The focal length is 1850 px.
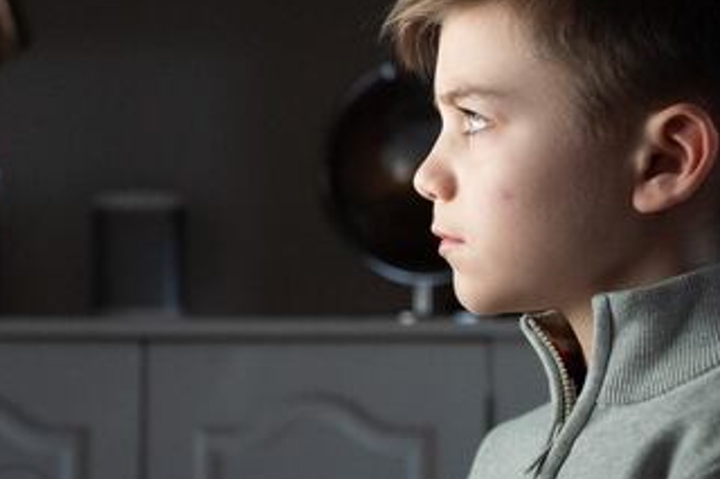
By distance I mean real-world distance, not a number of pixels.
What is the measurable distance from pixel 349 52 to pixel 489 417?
0.64 metres

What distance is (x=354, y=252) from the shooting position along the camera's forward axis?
2.66 meters

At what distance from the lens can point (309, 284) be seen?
2686 millimetres

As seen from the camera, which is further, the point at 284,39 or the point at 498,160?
the point at 284,39

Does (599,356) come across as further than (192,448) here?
No

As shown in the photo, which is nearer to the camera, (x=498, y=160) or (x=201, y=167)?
(x=498, y=160)

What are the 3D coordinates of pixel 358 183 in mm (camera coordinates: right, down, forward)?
(-2, -77, 2531)

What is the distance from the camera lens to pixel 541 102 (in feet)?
3.41

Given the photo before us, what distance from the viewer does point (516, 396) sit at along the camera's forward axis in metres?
2.31

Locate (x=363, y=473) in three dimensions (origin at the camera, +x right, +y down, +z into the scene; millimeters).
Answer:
(4, 292, 2309)

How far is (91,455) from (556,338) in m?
1.30

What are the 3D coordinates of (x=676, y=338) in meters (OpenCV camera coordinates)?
(0.16, 0.05, 0.96)

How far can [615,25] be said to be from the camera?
1.03 metres

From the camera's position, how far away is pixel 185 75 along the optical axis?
106 inches

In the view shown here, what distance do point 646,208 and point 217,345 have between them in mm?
1344

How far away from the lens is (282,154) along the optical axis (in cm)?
269

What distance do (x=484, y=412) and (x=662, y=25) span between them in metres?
1.33

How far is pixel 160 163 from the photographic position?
8.81 ft

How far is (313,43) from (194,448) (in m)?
0.69

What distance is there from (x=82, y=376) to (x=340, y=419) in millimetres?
328

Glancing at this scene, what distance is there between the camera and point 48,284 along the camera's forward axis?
8.73ft
